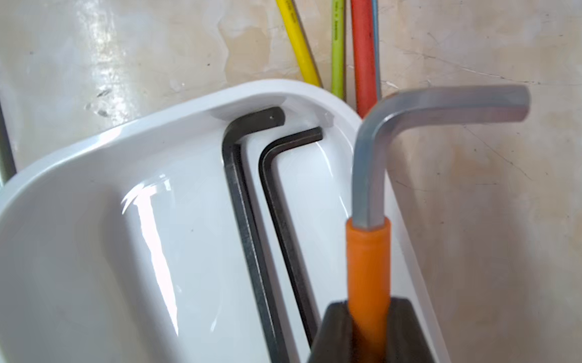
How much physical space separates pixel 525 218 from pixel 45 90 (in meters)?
0.317

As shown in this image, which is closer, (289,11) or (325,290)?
(289,11)

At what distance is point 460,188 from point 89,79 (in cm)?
23.9

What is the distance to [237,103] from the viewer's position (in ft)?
0.528

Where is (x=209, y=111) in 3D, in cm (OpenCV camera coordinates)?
(-3.3, -2.9, 15.5)

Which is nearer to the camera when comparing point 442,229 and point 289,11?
point 289,11

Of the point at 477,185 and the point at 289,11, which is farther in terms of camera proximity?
the point at 477,185

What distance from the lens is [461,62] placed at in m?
0.218

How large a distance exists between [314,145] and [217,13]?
3.69 inches

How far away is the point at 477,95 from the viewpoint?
0.240 ft

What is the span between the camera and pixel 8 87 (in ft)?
0.682

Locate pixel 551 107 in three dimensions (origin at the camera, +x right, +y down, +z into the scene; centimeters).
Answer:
(20.4, -5.2, 22.5)

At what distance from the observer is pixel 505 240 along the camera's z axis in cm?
23.6

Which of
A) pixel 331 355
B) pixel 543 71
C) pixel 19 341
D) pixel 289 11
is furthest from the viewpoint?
pixel 543 71

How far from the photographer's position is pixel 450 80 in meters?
0.219

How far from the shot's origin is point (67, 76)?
8.20 inches

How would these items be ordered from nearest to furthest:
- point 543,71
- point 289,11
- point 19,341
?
point 19,341
point 289,11
point 543,71

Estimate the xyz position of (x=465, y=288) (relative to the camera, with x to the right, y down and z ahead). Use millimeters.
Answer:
(129, 74, 239)

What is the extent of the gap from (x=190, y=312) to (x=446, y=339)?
17.2cm

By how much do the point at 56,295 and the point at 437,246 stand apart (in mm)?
214

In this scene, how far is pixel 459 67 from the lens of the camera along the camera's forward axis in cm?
21.8

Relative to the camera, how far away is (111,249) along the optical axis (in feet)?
0.714

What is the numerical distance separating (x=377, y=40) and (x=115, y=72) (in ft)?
0.514
